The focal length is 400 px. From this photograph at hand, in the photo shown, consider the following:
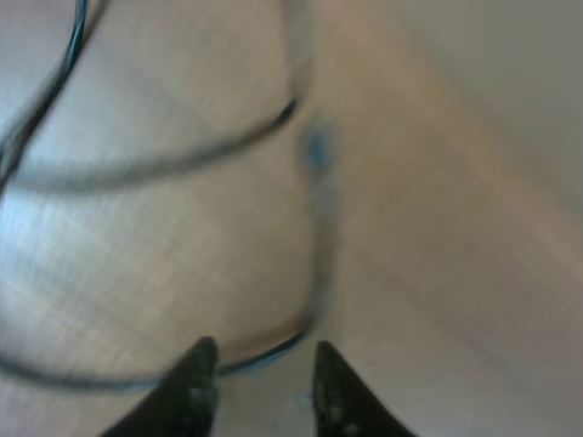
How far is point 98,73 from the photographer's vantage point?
14.0cm

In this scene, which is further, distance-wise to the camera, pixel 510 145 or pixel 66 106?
pixel 510 145

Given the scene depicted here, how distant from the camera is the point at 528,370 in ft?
0.659

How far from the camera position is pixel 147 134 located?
0.144m

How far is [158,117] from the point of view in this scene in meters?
0.147

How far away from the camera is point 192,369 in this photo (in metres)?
0.074

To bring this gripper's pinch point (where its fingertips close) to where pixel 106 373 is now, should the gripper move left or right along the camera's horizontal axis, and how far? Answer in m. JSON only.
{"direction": "left", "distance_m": 0.055}

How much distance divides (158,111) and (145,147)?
0.015 m

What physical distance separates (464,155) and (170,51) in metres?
0.150

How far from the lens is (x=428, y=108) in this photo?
20.2 centimetres

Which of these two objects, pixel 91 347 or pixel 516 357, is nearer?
pixel 91 347

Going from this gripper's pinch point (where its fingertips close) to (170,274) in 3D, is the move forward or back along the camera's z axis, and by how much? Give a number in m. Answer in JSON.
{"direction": "forward", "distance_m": 0.045}

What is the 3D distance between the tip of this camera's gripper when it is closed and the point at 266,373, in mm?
58

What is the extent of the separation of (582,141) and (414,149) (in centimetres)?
8.5

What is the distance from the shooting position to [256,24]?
170mm

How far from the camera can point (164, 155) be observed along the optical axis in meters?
0.145

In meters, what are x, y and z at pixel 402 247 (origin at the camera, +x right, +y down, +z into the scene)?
(0.050, 0.013, 0.182)

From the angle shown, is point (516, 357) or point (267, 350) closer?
point (267, 350)

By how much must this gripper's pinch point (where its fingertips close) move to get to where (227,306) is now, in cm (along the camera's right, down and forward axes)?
(-1.8, -0.1, 5.1)

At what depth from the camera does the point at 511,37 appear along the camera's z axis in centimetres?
18.8

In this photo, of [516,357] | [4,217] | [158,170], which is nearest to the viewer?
[4,217]

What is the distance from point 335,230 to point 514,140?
0.117 meters

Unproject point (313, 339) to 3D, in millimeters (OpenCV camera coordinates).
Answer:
(9, 48, 157)

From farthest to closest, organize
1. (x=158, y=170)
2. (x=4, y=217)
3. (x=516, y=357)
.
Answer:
(x=516, y=357)
(x=158, y=170)
(x=4, y=217)

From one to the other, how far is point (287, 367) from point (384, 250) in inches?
2.60

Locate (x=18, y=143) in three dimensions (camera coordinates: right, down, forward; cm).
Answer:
(-9.1, -2.5, 12.6)
